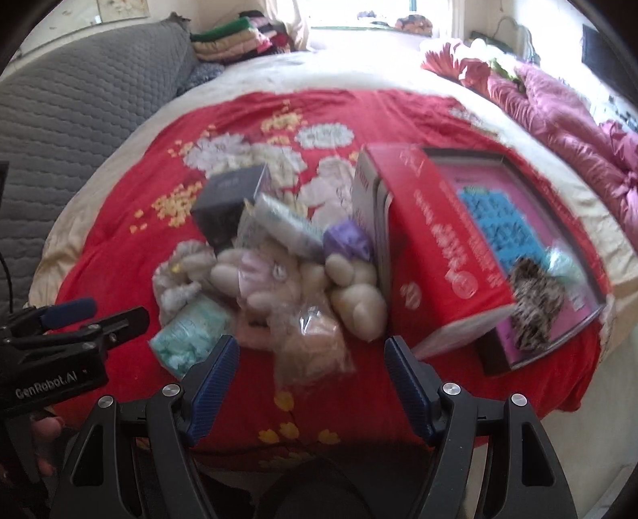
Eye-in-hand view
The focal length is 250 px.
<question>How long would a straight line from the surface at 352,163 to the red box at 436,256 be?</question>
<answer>24.4 cm.</answer>
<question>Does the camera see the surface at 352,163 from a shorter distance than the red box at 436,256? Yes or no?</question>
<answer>No.</answer>
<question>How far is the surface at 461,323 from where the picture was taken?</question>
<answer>11.8 cm.</answer>
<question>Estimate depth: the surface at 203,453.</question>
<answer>16.0 cm.</answer>
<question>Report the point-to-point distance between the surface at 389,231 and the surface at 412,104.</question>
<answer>50.4 cm.</answer>
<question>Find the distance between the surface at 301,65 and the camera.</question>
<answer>91.7 cm.</answer>
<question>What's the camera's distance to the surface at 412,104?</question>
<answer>48.6 cm.</answer>
